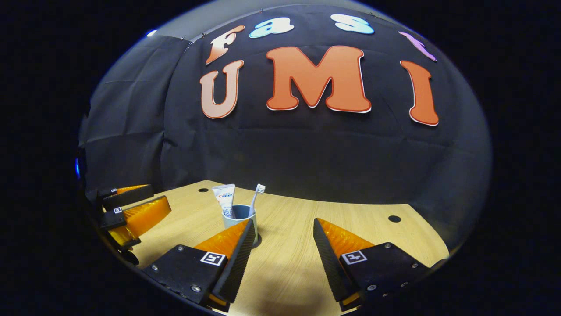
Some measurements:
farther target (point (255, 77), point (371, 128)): Point (255, 77)
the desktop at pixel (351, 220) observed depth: 14.3 inches
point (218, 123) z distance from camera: 22.4 inches
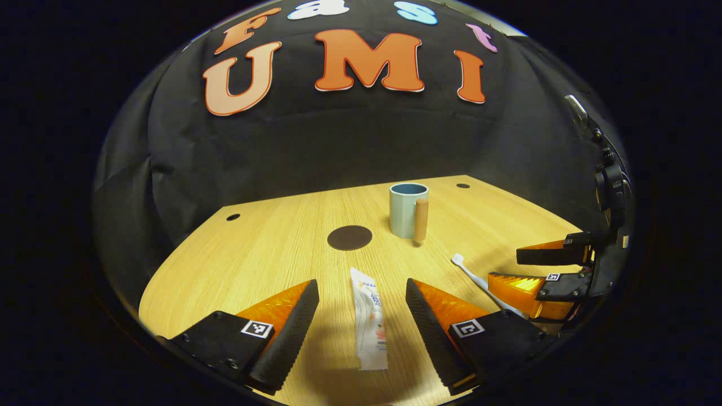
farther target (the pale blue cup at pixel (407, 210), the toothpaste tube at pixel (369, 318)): The pale blue cup
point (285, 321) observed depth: 3.1 inches
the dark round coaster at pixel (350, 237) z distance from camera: 13.1 inches
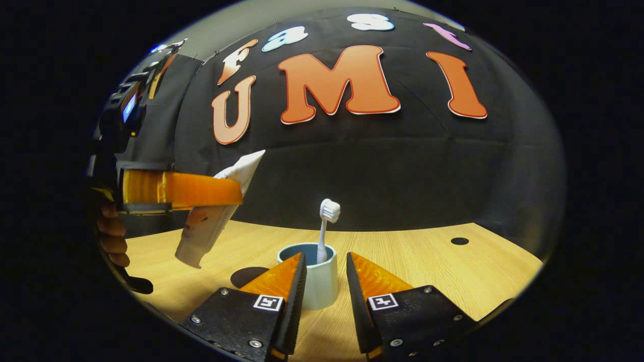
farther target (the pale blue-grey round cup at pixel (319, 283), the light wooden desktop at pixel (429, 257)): The light wooden desktop
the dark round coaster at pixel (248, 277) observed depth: 9.0 inches
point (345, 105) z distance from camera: 15.6 inches
